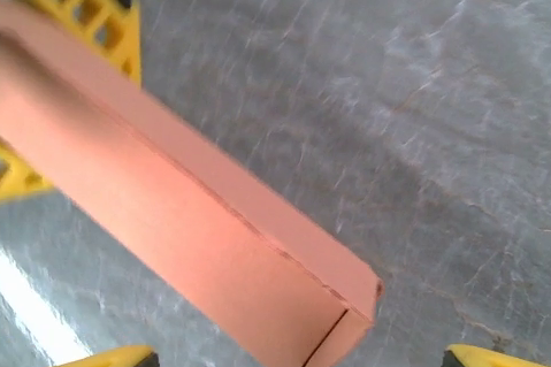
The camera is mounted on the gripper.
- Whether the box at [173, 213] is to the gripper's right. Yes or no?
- No
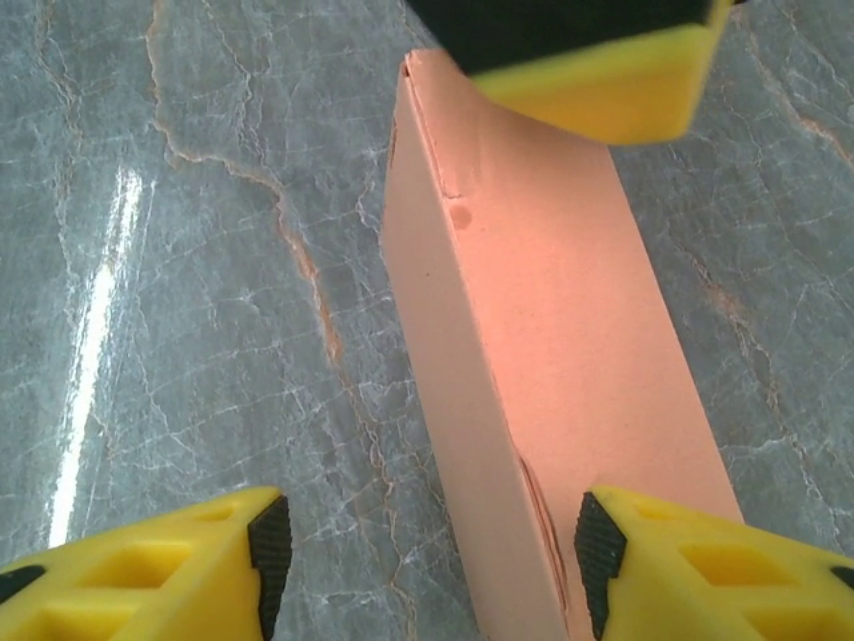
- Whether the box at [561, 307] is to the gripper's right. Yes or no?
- Yes
